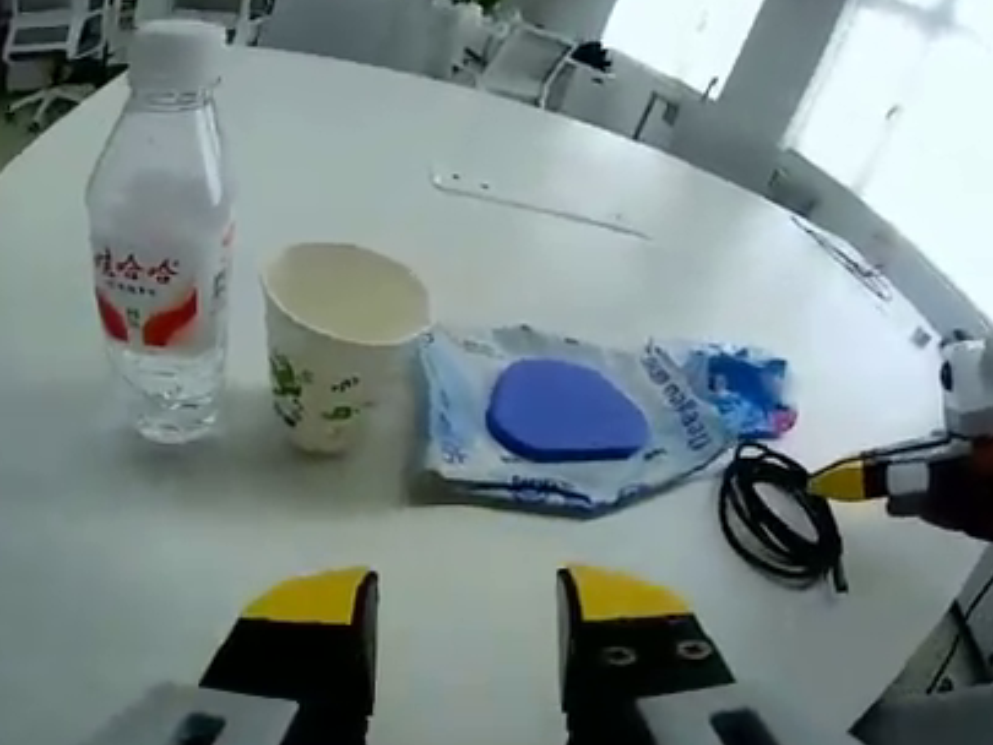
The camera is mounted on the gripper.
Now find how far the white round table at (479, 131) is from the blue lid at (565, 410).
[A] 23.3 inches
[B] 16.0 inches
A

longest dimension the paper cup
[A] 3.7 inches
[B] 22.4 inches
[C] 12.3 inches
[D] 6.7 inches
A

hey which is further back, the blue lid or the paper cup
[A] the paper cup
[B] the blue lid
B

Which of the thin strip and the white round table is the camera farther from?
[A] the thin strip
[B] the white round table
B

